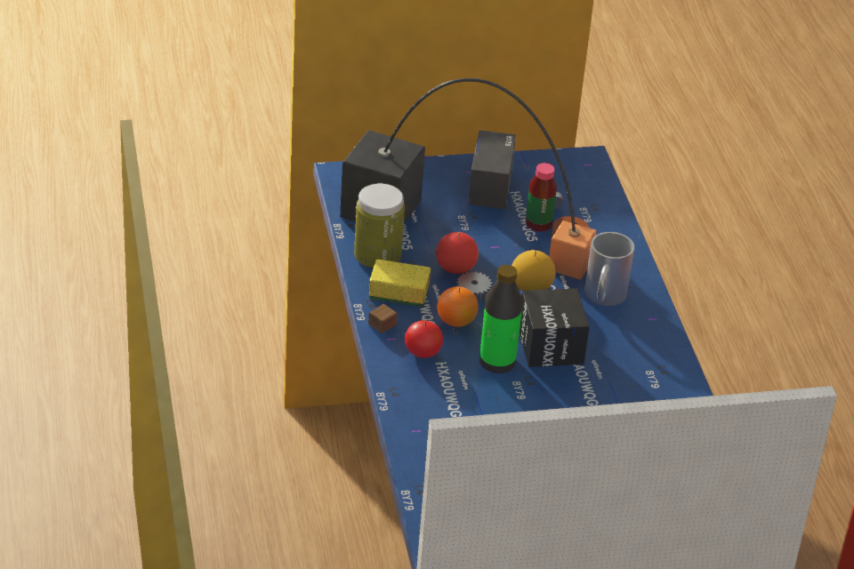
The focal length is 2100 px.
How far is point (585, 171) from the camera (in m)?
3.741
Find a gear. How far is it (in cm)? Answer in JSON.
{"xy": [475, 284], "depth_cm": 345.4}
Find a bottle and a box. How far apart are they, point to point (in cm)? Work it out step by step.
Bottle: pixel (542, 199), depth ≈ 355.2 cm
Box: pixel (492, 169), depth ≈ 359.8 cm
Gap across the image ≈ 9.9 cm
Depth gap = 359.8 - 355.2 = 4.6 cm
Total distance = √(gap across the image² + depth gap²) = √(9.9² + 4.6²) = 10.9 cm
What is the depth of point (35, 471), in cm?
415.4
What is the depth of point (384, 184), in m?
3.459
